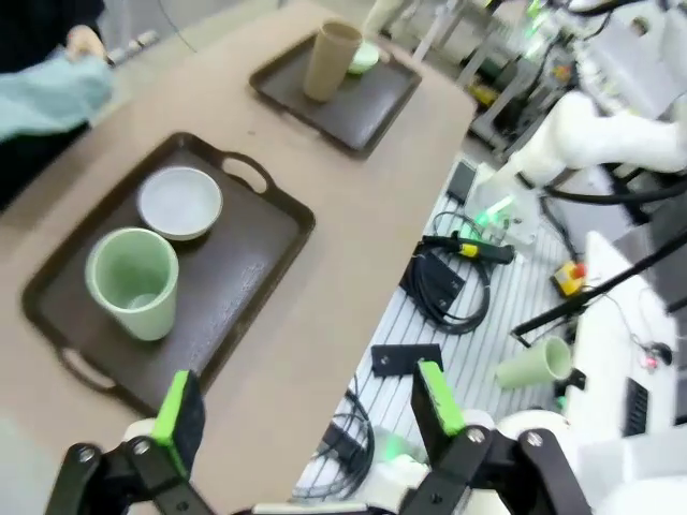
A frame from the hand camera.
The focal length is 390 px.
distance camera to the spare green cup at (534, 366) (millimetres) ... 683
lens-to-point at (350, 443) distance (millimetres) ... 605
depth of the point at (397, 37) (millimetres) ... 2685
